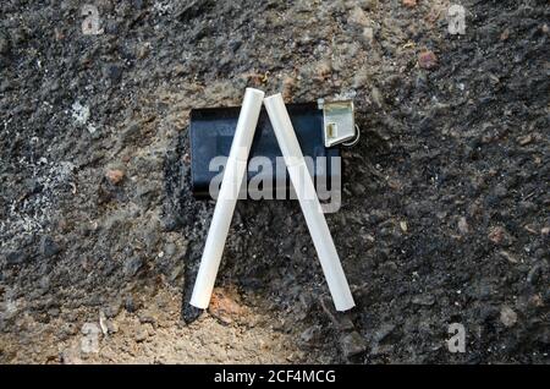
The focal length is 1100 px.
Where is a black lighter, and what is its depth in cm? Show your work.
Location: (265, 149)
Edge pixels: (191, 155), (357, 135)
Size in pixels = sqrt((357 - 191)**2 + (155 - 135)**2) = 167 px
True size ~ 6.2 cm
Distance from the camera = focal length * true size / size in pixels = 1100 * 6.2 / 167 = 40.8 cm
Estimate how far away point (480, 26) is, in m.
0.422
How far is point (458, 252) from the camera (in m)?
0.409
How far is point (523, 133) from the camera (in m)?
0.414
